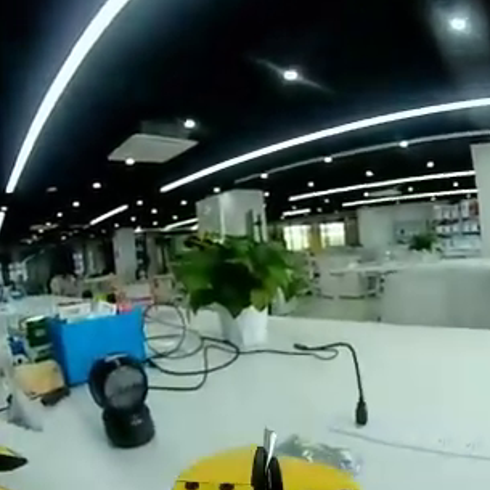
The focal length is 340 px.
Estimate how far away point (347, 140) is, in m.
4.654
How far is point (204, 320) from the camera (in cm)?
135.9
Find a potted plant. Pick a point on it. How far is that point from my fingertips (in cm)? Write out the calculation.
Where the fingertips would meet: at (311, 427), depth ~ 12.8 cm
Potted plant: at (233, 275), depth ~ 87.9 cm
Ahead = object depth - fingertip depth = 87.9 - 12.8 = 75.1 cm
Right of the fingertips ~ -13.8 cm
Down from the fingertips ~ -8.8 cm
Straight-line distance = sqrt(ahead**2 + right**2 + down**2) = sqrt(75.1**2 + (-13.8)**2 + (-8.8)**2) = 76.9 cm
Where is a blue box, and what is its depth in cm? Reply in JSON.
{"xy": [82, 341], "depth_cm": 67.9}
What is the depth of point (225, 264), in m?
0.875
